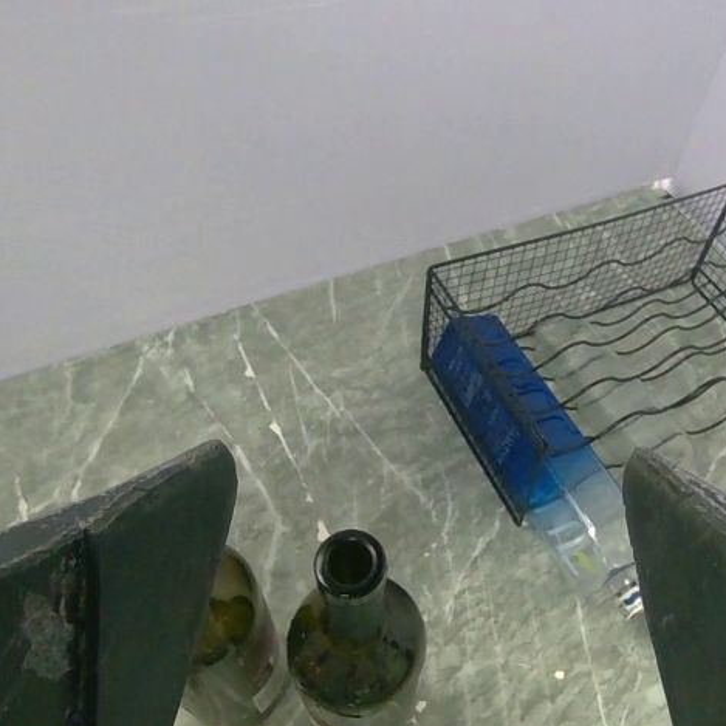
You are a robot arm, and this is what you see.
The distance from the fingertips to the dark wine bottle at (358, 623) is 17.1 centimeters.
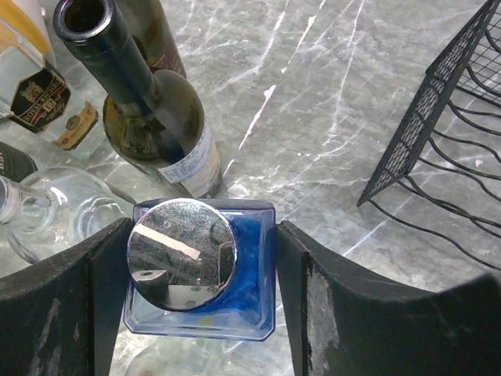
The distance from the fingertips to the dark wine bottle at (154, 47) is 19.3 centimeters.
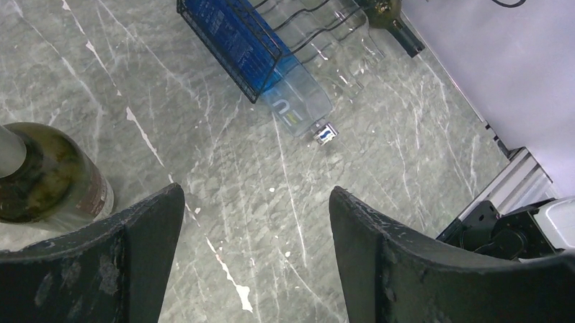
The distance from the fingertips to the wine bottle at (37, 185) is 15.9 centimeters.
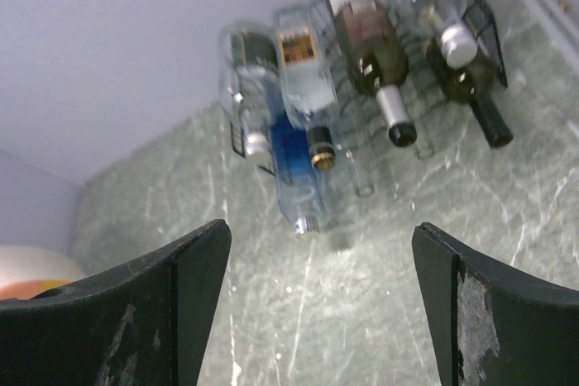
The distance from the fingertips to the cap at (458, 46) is 30.6 centimeters.
